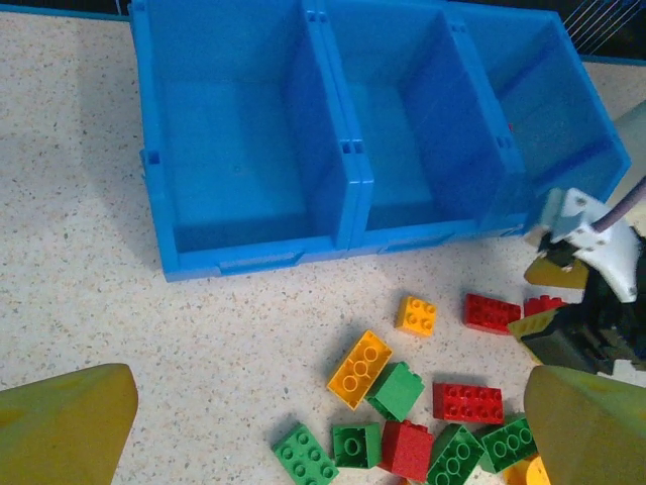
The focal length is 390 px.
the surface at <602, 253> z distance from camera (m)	0.26
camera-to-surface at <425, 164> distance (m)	0.46
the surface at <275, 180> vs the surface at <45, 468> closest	surface at <45, 468>
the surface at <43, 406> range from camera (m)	0.07
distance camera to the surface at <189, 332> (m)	0.34
